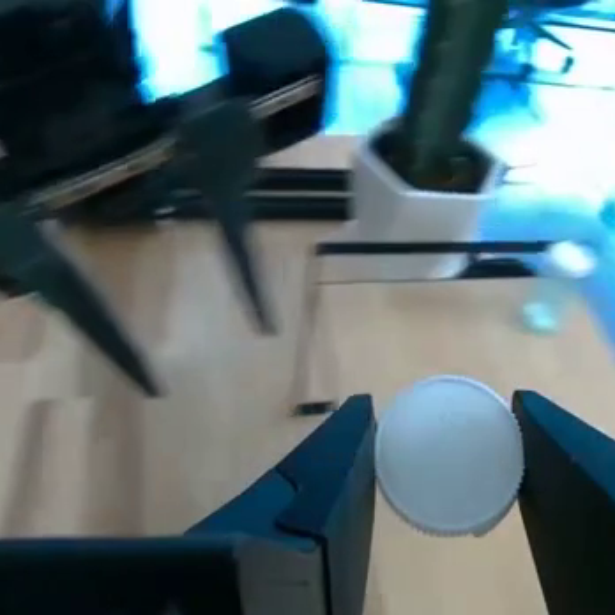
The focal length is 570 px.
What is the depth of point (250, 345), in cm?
51.7
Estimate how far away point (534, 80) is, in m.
3.08
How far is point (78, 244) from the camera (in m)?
0.56
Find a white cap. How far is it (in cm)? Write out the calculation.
Location: (449, 440)
Endpoints: (448, 377), (448, 534)
Apparent size = 534 - 377 = 157 px
Physical size ≈ 2.6 cm
Distance from the camera = focal length × physical size / apparent size = 570 × 2.6 / 157 = 9.4 cm
